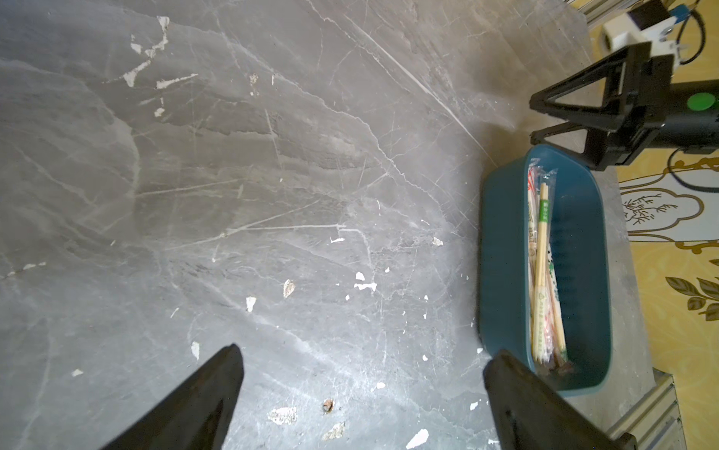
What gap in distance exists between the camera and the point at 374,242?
0.251 meters

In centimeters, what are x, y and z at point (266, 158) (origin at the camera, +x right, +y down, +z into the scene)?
(-7.8, -5.3, 21.3)

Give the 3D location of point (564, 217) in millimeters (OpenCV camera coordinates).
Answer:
(279, -9, 350)

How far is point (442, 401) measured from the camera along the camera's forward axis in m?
0.267

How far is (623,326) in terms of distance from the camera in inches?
17.84

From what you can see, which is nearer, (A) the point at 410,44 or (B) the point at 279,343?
(B) the point at 279,343

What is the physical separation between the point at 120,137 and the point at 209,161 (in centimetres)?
5.4

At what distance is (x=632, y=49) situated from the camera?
0.209 meters

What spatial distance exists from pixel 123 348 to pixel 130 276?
42 mm

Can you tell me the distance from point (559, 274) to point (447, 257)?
0.588 feet

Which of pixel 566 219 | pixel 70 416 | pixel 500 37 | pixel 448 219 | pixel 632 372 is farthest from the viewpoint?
pixel 632 372

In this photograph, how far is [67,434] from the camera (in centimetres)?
14.8

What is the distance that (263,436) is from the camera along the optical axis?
19.1 cm

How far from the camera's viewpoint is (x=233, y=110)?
0.205 metres

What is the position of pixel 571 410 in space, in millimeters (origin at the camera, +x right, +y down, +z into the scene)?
(55, 45, 68)

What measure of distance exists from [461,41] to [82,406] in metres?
0.490

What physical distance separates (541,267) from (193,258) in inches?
13.49

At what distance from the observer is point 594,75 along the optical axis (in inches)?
9.62

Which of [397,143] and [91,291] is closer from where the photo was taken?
[91,291]

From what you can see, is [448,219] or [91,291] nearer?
[91,291]

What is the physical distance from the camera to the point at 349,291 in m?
0.233

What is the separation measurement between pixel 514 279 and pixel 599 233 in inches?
6.16

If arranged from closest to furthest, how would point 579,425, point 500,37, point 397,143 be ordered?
point 579,425 → point 397,143 → point 500,37
